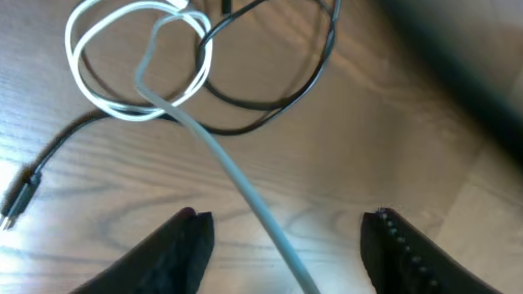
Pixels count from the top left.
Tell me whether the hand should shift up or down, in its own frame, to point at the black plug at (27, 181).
To aim directly at the black plug at (27, 181), the end effector must shift, in its own frame, down.
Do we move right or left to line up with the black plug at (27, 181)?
Relative to my fingers, the black plug at (27, 181) is on my left.
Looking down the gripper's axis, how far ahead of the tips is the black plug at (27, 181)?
The approach-axis offset between the TCP and the black plug at (27, 181) is 12.4cm.
